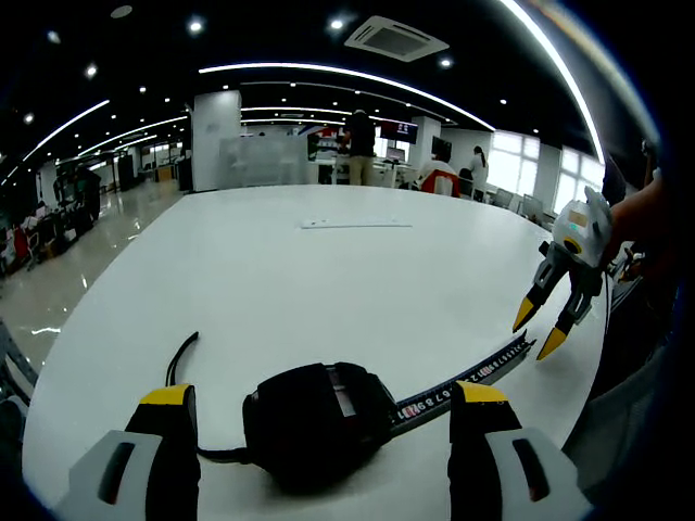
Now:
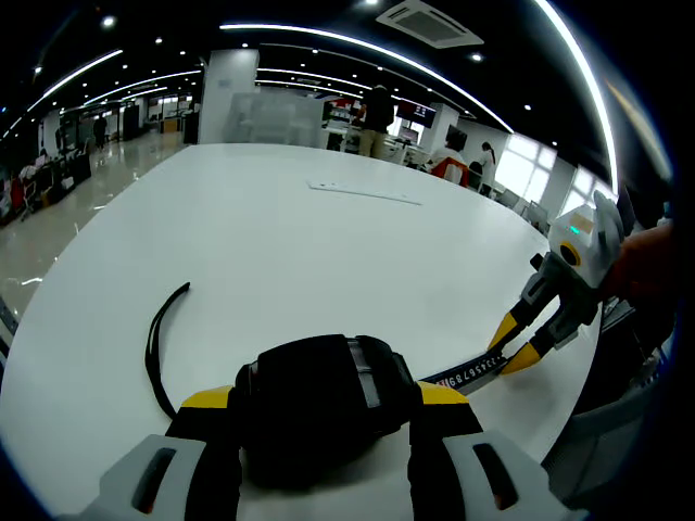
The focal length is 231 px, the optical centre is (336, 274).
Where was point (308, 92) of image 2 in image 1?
[293, 127]
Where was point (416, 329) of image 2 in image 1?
[415, 350]
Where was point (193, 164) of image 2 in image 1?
[190, 215]
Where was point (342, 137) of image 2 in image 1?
[332, 167]
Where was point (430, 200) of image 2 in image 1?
[422, 218]
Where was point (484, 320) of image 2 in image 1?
[486, 329]
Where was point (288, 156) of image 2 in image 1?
[280, 197]
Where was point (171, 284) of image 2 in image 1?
[182, 335]
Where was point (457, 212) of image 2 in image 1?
[451, 225]
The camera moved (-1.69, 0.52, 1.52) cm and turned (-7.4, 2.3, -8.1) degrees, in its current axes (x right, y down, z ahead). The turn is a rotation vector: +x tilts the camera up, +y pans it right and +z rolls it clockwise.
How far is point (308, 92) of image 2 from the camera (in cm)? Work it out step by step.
In image 1: (293, 127)
Lens distortion: too large to triangulate
Depth by eye ≈ 483.1 cm
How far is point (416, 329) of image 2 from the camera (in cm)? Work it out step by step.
In image 1: (415, 350)
Lens distortion: too large to triangulate
Depth by eye ≈ 21.5 cm
